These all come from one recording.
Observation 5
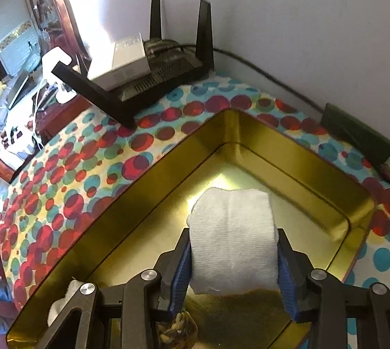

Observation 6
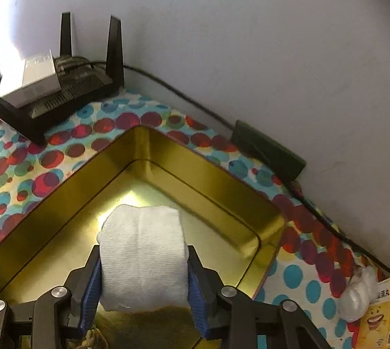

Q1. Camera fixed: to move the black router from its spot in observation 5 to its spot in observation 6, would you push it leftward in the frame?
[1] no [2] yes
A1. [2] yes

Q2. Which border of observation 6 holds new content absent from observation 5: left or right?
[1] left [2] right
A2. [2] right

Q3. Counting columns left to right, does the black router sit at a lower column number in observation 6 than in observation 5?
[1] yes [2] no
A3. [1] yes

